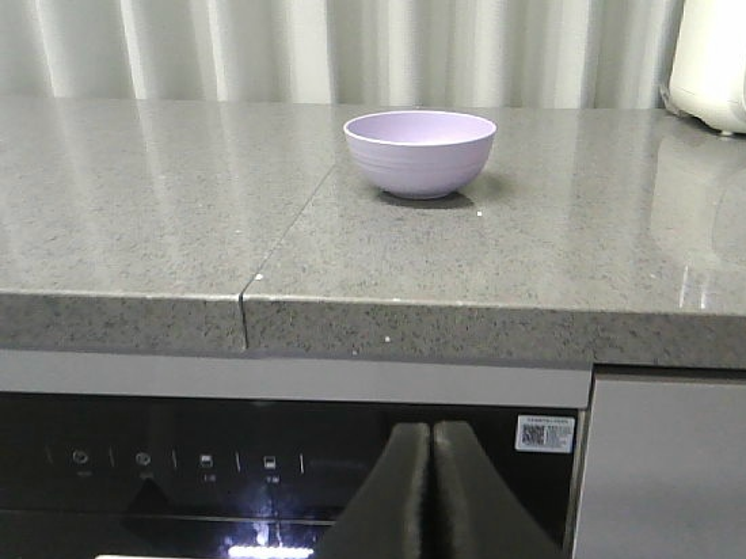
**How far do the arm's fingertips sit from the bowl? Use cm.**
43.4

